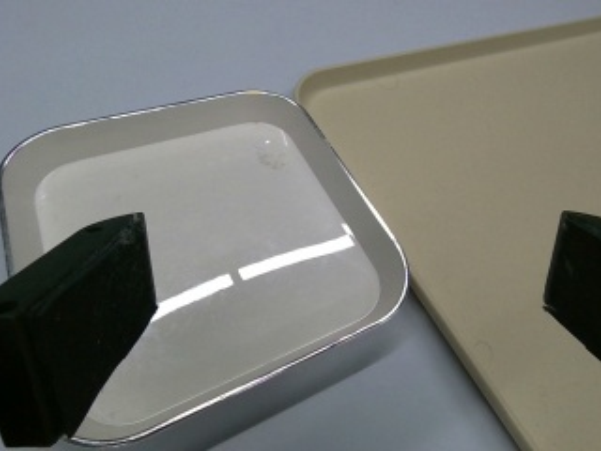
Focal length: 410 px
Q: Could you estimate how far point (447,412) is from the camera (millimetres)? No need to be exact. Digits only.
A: 164
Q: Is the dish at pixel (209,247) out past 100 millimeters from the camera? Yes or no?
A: Yes.
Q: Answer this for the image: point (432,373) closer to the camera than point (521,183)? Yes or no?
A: Yes.
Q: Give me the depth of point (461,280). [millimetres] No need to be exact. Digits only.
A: 198
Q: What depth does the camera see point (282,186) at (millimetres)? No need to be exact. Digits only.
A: 219
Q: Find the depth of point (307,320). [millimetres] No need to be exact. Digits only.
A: 179
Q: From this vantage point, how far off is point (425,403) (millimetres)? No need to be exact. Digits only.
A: 165
